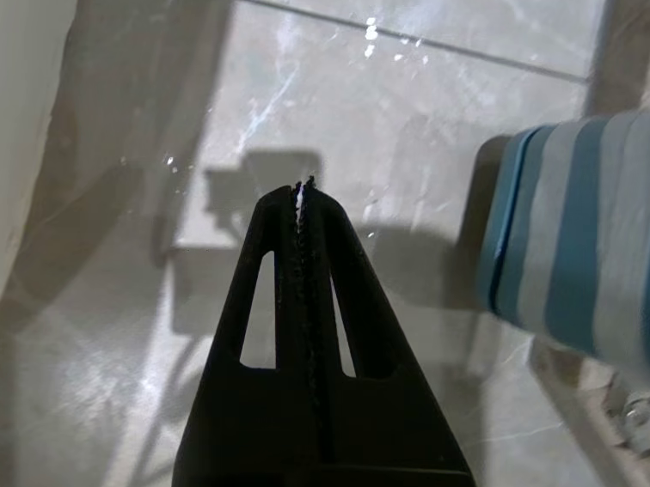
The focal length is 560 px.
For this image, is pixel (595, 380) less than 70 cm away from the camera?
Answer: Yep
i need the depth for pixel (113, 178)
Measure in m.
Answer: About 0.28 m from the camera.
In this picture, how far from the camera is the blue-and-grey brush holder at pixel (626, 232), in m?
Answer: Roughly 0.22 m.
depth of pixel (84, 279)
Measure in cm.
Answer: Close to 29 cm.
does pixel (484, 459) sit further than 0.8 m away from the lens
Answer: Nope
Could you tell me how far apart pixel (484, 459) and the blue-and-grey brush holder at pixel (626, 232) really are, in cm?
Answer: ~19 cm
